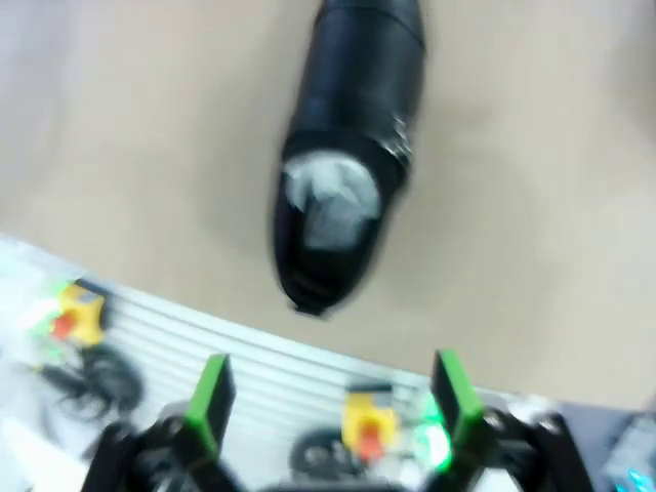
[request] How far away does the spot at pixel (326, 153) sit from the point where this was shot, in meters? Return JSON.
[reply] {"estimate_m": 0.195}
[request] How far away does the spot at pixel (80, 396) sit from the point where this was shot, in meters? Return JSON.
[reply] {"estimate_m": 0.586}
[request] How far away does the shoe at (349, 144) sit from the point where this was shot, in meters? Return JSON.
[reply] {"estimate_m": 0.194}
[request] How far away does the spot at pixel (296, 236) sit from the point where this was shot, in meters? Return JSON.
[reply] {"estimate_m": 0.224}
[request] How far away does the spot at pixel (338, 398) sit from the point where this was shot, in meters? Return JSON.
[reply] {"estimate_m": 0.545}
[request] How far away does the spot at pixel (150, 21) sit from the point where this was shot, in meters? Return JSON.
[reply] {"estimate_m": 0.257}
